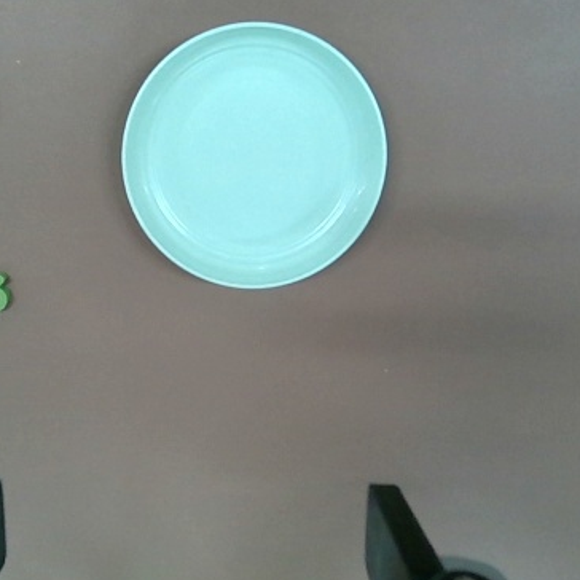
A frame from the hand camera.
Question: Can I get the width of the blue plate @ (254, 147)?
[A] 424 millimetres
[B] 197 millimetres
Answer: [B] 197 millimetres

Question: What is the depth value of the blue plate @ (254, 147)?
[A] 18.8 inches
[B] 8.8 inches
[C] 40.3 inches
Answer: [A] 18.8 inches

